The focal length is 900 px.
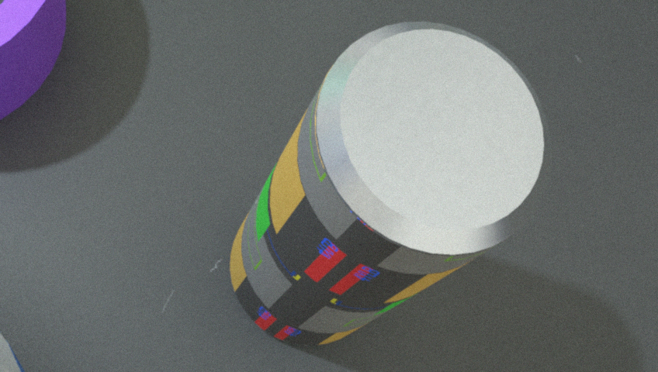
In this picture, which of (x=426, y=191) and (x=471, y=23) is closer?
(x=426, y=191)

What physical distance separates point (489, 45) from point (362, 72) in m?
0.032

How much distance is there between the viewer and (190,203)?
0.307 meters

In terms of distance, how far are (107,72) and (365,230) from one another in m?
0.165

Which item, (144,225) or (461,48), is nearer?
(461,48)

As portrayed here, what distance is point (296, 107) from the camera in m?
0.328

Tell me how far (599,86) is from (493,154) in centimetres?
19.6

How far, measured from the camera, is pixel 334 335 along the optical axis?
0.282 m

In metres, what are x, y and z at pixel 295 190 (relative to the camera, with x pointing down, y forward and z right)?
(0.001, 0.204, -0.008)

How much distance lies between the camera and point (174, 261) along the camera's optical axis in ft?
0.983

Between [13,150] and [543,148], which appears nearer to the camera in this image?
[543,148]

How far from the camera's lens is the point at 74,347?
28.3 cm

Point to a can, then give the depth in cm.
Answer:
[391,181], 18.0 cm

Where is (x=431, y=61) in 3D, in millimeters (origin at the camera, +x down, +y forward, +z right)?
(-26, 191, 22)

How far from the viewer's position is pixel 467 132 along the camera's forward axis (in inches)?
7.38

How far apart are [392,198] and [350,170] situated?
0.033ft

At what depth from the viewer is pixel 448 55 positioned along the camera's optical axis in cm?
19.2

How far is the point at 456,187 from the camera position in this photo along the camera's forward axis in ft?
0.599
